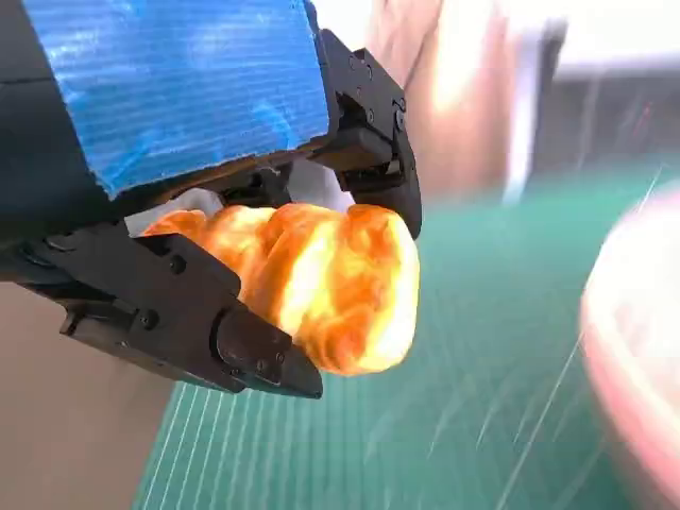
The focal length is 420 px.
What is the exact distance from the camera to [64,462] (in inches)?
10.42

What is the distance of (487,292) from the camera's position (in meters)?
0.317

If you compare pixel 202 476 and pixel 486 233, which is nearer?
pixel 202 476

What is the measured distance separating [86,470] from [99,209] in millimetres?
273

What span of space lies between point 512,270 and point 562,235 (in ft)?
0.210

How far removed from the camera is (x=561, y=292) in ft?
0.994

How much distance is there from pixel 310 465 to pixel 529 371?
0.145 metres

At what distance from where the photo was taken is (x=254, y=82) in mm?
67

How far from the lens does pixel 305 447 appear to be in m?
0.245

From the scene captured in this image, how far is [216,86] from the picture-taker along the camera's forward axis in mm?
62

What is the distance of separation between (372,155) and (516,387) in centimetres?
19.9

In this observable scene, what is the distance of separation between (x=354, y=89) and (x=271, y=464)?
0.217m

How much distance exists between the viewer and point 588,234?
348mm

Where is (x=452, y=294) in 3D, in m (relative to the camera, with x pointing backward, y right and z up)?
(-0.321, 0.087, -0.029)

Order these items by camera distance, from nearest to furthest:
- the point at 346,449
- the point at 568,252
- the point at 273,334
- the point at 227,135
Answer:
the point at 227,135, the point at 273,334, the point at 346,449, the point at 568,252

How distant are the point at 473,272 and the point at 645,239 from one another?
142 millimetres

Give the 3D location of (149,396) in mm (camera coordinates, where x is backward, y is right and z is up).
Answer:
(-295, -135, -99)

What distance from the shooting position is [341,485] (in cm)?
22.4

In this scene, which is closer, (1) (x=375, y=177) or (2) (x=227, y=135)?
(2) (x=227, y=135)

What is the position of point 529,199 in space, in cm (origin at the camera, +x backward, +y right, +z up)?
(-40.5, 18.6, 5.7)

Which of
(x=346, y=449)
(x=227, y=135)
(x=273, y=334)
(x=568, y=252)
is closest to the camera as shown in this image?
(x=227, y=135)

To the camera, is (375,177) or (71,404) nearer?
(375,177)

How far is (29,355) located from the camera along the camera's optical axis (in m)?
0.352
